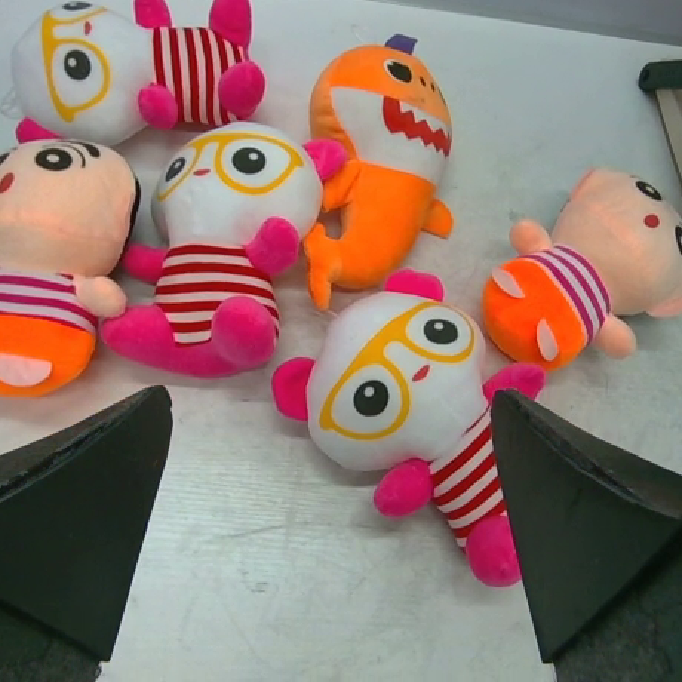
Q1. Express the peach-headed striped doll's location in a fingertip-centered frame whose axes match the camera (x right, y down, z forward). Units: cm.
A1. [-18.4, -6.4, 19.7]

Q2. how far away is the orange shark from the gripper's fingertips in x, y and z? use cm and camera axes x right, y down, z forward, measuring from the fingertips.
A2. [2.4, -13.9, 27.6]

